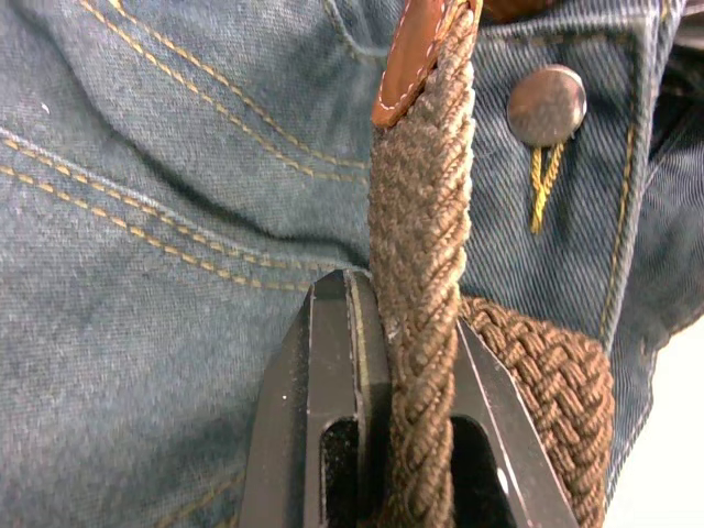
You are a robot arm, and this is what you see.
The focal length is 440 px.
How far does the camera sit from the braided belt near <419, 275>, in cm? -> 6.2cm
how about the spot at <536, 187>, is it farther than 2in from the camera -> Yes
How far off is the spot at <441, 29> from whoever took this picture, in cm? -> 6.8cm
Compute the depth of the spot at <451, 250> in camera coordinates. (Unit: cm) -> 6.0cm
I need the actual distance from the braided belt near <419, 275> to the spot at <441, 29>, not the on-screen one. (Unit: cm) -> 4.0cm
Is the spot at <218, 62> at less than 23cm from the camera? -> Yes
